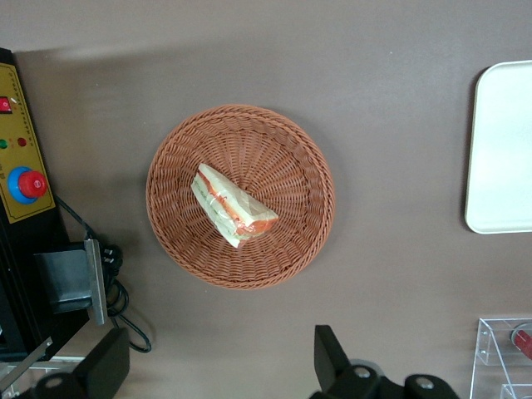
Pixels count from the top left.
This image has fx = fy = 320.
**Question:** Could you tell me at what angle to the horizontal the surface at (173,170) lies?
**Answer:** 60 degrees

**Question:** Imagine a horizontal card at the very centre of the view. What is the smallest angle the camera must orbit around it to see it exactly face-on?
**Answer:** 15 degrees

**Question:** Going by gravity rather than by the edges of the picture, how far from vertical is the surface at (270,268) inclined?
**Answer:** 35 degrees

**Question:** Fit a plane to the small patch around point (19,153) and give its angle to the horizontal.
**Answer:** 87 degrees

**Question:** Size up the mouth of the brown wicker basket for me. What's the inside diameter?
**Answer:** 27.4 centimetres

